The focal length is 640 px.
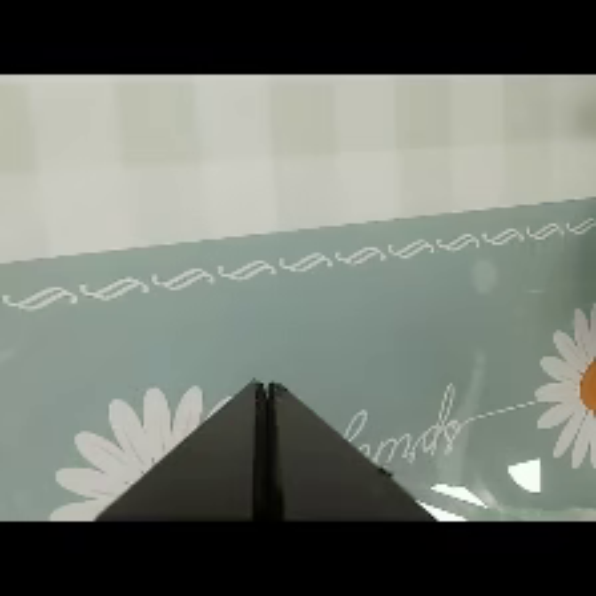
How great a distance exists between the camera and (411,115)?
36.7 cm

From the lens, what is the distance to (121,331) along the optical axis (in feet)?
1.030

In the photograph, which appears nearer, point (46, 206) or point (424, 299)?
point (46, 206)

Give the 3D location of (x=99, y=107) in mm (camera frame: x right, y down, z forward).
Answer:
(-83, -94, 300)

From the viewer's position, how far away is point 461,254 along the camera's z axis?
391mm

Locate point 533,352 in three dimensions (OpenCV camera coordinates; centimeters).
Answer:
(16.8, 2.9, 42.0)

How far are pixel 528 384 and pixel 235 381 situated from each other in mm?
204

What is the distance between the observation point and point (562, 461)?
1.443ft

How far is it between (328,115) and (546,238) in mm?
173

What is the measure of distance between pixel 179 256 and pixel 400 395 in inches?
6.20

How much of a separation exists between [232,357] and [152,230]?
0.079 metres

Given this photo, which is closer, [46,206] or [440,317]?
[46,206]

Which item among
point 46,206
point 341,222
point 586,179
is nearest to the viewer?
point 46,206

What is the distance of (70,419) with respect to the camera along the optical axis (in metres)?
0.308

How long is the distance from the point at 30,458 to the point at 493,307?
11.11 inches

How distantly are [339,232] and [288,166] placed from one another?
0.047 metres

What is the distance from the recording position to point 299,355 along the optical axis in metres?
0.354

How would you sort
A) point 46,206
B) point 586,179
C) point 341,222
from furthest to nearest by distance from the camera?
point 586,179
point 341,222
point 46,206

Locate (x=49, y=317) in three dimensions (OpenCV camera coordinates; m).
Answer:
(-0.107, 0.005, 0.300)

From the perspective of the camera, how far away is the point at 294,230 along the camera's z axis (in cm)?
34.6

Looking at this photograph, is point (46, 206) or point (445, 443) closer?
point (46, 206)

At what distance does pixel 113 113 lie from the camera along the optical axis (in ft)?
0.992

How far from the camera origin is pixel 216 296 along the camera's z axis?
0.332 metres
